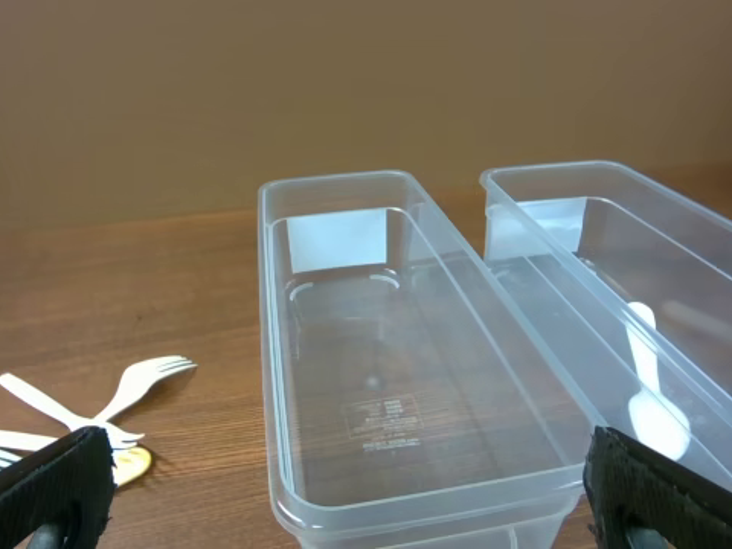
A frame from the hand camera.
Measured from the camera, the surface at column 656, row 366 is 10.2in away.
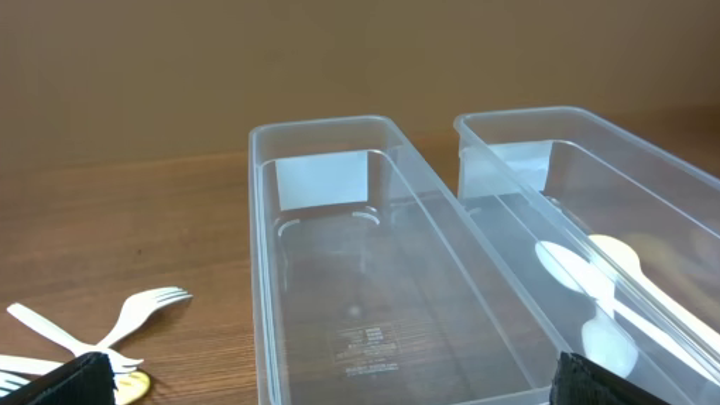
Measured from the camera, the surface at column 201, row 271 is 15.3in away.
